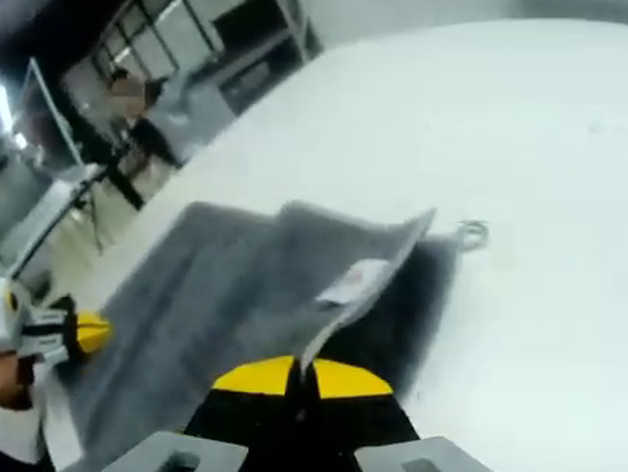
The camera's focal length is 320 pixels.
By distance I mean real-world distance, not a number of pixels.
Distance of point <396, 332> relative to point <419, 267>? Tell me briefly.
Looks like 5.6cm.

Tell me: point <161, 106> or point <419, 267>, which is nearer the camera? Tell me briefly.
Point <419, 267> is the nearer one.

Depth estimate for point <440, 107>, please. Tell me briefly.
It's 39.4cm away.

